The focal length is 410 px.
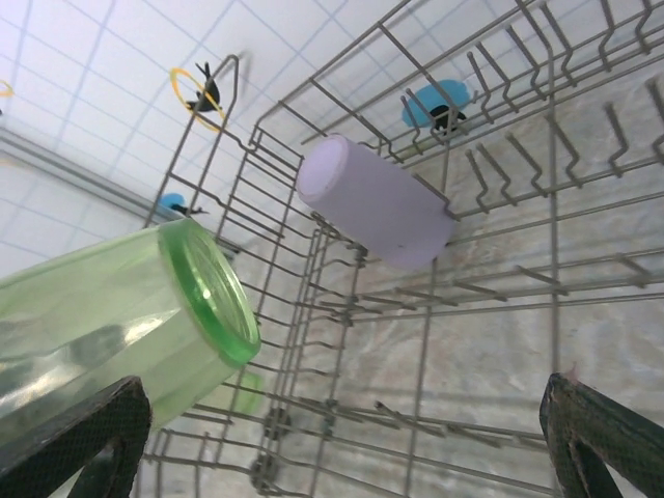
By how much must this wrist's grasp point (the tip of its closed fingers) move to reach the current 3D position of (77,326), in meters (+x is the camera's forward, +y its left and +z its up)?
(0.026, 0.080, 0.012)

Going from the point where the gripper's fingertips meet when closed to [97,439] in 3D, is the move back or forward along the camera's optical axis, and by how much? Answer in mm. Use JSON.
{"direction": "back", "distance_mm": 19}

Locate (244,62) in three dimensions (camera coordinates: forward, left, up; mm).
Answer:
(494, 112, 228)

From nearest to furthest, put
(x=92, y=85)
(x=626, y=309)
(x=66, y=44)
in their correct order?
(x=626, y=309) < (x=66, y=44) < (x=92, y=85)

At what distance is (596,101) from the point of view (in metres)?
0.36

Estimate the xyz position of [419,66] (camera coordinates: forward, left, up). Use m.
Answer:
(0.449, -0.093, 0.203)

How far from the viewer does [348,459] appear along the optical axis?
40.0 cm

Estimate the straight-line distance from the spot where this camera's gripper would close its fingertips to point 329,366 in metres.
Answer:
0.40

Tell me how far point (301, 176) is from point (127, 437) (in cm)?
27.1

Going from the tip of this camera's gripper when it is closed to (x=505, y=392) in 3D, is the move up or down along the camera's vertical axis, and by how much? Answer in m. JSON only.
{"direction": "down", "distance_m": 0.076}

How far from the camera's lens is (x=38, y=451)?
0.204 ft

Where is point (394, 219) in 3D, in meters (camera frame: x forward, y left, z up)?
(0.336, -0.048, 0.025)

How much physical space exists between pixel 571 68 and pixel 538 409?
32.3 centimetres

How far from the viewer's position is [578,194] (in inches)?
13.28

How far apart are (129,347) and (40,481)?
2.47 inches

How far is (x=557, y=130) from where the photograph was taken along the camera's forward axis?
0.37 metres

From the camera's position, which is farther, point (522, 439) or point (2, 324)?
point (522, 439)

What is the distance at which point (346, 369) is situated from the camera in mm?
457

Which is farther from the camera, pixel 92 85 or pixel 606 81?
pixel 92 85

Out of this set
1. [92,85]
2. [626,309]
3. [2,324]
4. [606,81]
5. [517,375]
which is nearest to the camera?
[2,324]

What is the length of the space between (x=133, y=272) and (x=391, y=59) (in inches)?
16.41

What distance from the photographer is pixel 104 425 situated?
0.255 ft

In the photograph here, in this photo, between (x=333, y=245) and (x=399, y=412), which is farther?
(x=333, y=245)

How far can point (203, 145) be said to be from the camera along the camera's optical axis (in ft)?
2.09

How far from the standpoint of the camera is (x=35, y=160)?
2.264 ft

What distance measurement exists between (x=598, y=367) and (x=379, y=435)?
202 mm

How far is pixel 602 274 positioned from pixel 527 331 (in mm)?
69
